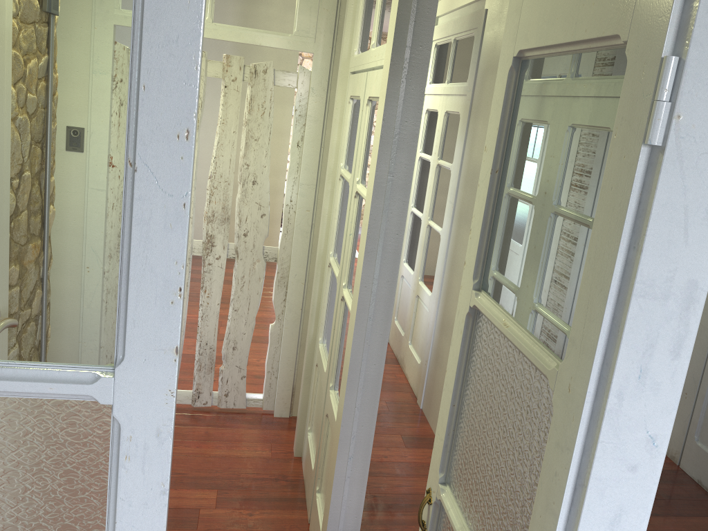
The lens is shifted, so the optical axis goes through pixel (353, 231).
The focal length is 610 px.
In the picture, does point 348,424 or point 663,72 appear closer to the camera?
point 663,72

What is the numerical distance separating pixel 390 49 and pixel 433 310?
250 centimetres

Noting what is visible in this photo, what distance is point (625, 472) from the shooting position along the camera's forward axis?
0.79m

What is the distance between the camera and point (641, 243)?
73 centimetres

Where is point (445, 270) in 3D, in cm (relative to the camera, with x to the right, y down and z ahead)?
(59, 25, 391)

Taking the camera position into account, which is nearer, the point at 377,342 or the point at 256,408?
the point at 377,342

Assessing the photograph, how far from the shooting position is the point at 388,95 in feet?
6.02

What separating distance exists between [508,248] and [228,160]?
102 inches

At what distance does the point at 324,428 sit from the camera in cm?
267

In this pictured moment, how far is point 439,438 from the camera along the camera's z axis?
1323 mm

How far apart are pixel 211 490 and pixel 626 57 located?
288 cm

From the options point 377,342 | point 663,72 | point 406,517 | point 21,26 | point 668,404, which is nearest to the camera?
point 21,26

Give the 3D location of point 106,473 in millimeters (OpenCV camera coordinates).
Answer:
(-290, 284, 717)

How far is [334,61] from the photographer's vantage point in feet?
11.1

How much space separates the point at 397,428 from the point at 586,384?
3217 millimetres

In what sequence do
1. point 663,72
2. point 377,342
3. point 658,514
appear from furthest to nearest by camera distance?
point 658,514
point 377,342
point 663,72

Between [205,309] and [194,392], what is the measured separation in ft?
1.77

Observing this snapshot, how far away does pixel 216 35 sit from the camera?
3.25 m

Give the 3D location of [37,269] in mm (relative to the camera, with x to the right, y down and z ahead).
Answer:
(-338, 41, 655)

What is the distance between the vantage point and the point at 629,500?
804mm

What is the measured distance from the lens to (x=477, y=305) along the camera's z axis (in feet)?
3.88

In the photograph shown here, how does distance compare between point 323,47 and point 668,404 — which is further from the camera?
point 323,47

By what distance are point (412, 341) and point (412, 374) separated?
246 millimetres
